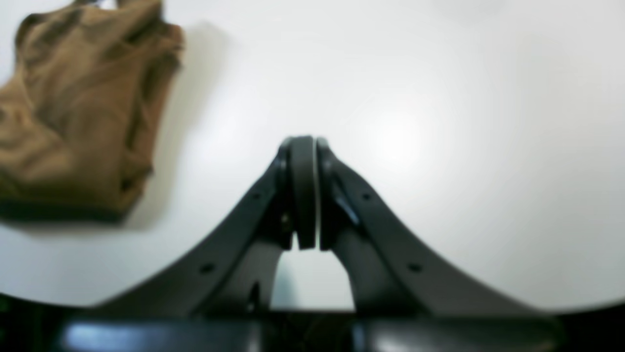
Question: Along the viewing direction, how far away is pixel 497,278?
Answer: Close to 16.0 cm.

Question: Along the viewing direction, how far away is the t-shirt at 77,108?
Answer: Close to 17.5 cm.

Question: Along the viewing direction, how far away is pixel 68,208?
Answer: Close to 20.8 cm.

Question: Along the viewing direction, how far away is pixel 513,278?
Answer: Close to 15.9 cm.

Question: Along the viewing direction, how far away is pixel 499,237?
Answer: Close to 16.9 cm.

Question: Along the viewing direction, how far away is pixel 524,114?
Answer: Close to 19.6 cm.

